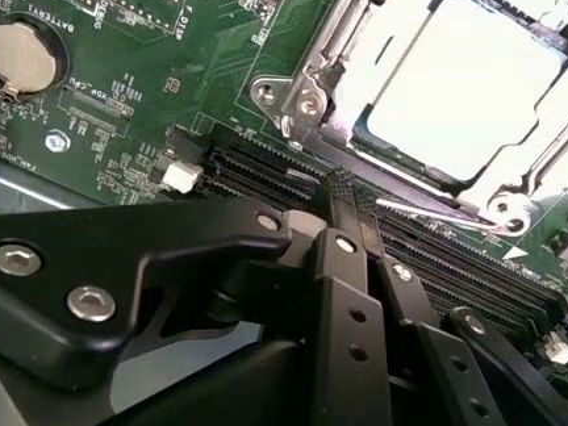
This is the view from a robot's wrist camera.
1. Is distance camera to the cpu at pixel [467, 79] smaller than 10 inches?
Yes.
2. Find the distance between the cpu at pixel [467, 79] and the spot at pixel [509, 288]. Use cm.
About 8.3 centimetres.
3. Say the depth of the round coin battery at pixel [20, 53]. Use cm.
About 15.0 centimetres.
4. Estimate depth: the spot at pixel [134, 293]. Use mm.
About 77 millimetres.
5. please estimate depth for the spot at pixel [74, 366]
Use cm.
About 6.7 centimetres.
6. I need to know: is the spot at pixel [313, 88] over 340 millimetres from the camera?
No.
